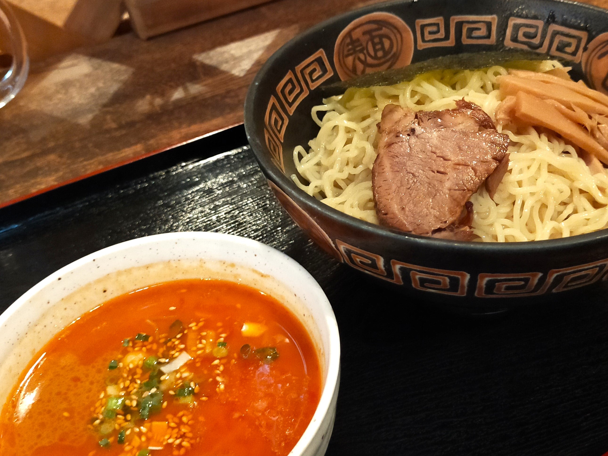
1. Hey, how wide's the chashu pork slice?
Approximately 2.5 inches.
2. What is the longest dimension of the nori seaweed sheet?
Approximately 4.6 inches.
3. How far apart, point to point, are the chashu pork slice near (432, 164) and the nori seaweed sheet near (432, 66)?
Approximately 3.3 inches.
4. What distance is the chashu pork slice from the camera at?
Approximately 11.6 inches.
